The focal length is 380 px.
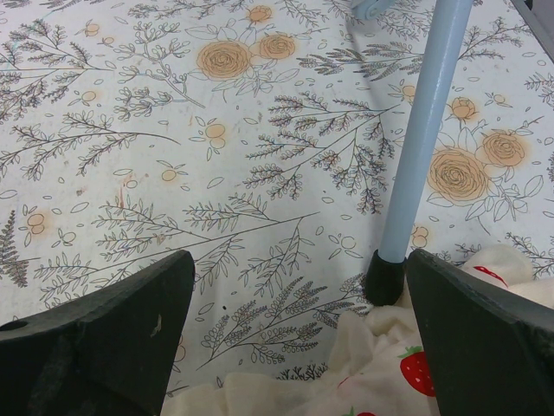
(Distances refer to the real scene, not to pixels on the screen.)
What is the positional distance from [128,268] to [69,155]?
3.51 inches

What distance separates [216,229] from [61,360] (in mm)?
147

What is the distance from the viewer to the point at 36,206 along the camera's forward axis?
0.747 ft

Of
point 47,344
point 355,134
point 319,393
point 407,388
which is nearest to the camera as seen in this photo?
point 47,344

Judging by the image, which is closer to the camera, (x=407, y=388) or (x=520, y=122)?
(x=407, y=388)

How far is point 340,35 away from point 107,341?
0.273 meters

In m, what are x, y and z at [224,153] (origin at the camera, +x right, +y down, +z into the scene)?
(-0.033, -0.034, 0.240)

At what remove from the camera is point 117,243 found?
0.215 meters

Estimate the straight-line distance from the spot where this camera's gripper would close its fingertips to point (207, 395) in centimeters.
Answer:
6.5

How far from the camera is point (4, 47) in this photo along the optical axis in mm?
288

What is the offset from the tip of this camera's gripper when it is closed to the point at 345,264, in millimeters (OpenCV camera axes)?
(29, 11, 56)

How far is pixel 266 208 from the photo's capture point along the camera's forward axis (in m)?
0.222

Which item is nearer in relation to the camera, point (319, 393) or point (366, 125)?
point (319, 393)

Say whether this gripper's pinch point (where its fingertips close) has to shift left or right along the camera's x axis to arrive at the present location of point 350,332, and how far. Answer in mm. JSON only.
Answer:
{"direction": "right", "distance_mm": 24}

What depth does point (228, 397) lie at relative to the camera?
0.149 meters

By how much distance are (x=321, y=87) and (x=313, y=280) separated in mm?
139

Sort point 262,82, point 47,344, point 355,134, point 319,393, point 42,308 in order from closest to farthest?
point 47,344 → point 319,393 → point 42,308 → point 355,134 → point 262,82

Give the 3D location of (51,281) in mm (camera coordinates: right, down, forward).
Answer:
(-120, 39, 207)

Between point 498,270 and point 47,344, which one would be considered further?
point 498,270

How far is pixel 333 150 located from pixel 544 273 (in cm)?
14.1

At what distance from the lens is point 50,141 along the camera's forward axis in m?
0.248

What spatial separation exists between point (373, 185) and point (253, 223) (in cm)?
7.7

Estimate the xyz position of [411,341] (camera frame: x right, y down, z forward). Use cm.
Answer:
(5.3, 5.3, 14.4)

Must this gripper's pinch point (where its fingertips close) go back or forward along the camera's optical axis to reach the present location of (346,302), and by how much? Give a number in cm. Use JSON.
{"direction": "forward", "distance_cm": 4.7}

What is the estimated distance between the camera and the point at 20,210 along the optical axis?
22.7 centimetres

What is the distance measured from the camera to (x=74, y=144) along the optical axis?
24.7 cm

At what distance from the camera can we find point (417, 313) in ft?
0.436
